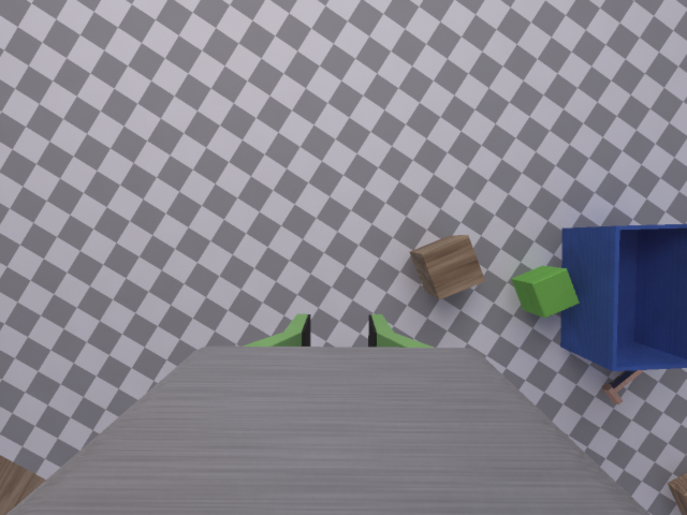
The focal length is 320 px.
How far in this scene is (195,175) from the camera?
25.7 cm

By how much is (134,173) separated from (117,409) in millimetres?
198

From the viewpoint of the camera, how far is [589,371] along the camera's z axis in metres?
0.280

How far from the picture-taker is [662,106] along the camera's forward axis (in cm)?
26.8

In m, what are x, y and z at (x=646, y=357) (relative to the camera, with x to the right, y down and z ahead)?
(0.232, 0.077, 0.242)

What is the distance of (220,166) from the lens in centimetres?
25.7

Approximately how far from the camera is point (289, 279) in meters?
0.265

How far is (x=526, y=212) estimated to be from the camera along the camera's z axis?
0.884ft

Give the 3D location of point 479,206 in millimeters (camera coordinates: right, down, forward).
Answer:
(115, -43, 267)

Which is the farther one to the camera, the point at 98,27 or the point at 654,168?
the point at 654,168

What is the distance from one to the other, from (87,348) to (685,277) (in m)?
0.472

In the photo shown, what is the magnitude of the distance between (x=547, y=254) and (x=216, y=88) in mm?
310

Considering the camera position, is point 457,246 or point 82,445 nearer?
point 457,246

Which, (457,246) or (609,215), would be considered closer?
(457,246)

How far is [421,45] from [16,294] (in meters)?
0.387

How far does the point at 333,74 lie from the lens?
0.256 meters

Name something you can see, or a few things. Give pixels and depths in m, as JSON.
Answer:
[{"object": "bin", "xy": [640, 295], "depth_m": 0.270}, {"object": "cube", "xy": [448, 266], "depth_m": 0.232}, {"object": "hex key", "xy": [619, 384], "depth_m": 0.274}, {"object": "block", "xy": [545, 291], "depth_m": 0.244}]

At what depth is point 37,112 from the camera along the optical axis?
24.9cm
